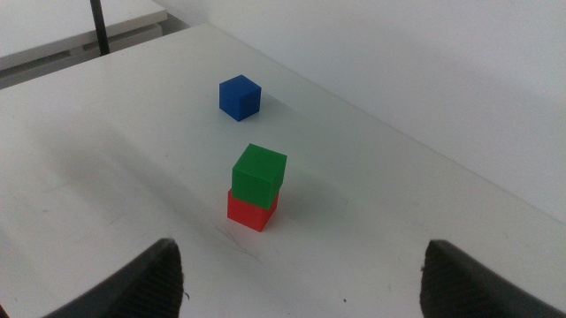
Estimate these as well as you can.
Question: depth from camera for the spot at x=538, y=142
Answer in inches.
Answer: about 22.6 inches

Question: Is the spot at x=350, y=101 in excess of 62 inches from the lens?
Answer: no

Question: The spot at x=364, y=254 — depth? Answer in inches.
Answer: about 20.2 inches

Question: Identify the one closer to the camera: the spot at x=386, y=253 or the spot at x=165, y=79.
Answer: the spot at x=386, y=253

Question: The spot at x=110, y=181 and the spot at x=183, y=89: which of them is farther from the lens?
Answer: the spot at x=183, y=89

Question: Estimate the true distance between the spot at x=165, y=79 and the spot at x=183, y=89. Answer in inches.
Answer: about 1.8 inches

